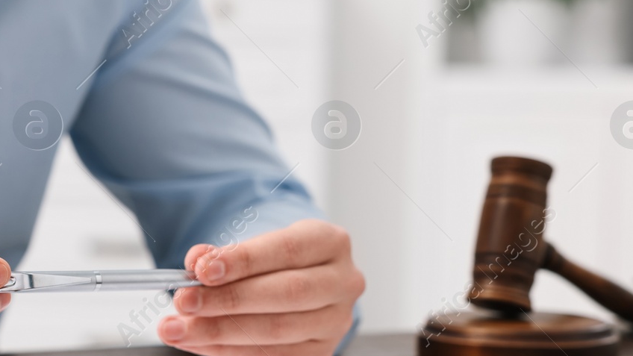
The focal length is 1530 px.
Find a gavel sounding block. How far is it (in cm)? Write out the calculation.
Position in the image: (519, 342)
Edges: (416, 340), (616, 342)
Apparent span = √((616 - 416)² + (342 - 340)²) = 200 px
True span ≈ 11.5 cm
Depth = focal length × true span / apparent span = 1530 × 11.5 / 200 = 88.0 cm
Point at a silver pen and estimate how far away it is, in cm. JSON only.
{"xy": [101, 279], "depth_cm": 68.0}
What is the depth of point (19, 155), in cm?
100.4
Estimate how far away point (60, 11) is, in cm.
100.4
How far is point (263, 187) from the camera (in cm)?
100.1
